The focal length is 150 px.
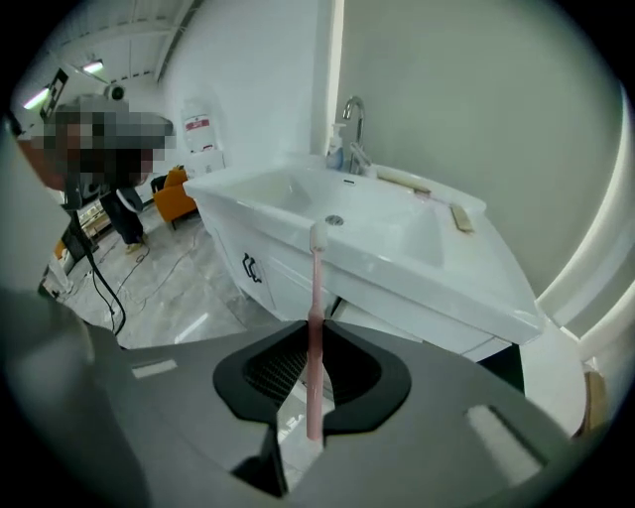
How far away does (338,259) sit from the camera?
0.698 feet

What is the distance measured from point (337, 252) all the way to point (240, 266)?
20.49 inches

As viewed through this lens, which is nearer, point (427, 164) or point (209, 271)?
point (427, 164)

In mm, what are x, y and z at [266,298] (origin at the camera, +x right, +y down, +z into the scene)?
(-220, 206, 594)

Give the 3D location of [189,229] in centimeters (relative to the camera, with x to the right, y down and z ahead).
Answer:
(-164.3, -24.7, 154.5)

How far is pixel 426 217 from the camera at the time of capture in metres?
0.39

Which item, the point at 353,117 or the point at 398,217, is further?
the point at 353,117

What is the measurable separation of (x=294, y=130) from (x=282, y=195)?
1.138 feet

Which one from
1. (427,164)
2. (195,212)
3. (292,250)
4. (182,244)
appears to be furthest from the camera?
(195,212)

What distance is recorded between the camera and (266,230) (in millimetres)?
269

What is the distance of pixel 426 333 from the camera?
0.21 m

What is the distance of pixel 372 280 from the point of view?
0.20 metres

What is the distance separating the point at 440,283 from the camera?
14.6cm

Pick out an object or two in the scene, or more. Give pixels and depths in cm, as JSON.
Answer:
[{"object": "pink toothbrush", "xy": [315, 317], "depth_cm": 10.7}]

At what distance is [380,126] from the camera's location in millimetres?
525

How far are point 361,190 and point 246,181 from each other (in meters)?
0.41

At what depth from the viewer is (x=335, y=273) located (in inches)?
10.15

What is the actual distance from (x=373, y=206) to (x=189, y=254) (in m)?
1.66
